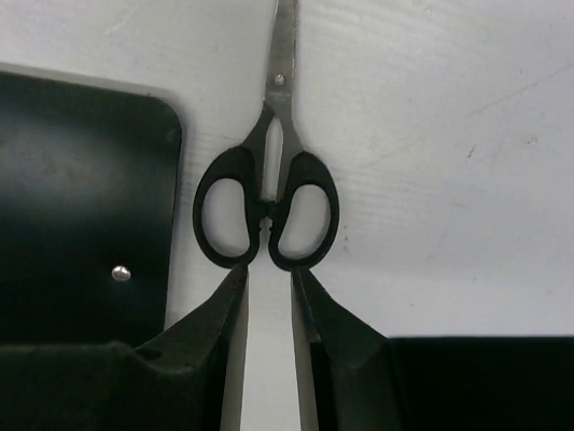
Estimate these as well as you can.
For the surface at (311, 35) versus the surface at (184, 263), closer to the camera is the surface at (311, 35).
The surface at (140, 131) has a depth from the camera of 15 cm.
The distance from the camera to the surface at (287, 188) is 17 cm.
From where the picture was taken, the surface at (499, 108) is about 16 cm away.
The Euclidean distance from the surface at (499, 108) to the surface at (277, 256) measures 10 cm.
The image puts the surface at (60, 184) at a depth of 16 cm.
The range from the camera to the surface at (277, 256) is 18 cm.
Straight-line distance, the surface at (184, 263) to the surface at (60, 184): 6 cm.
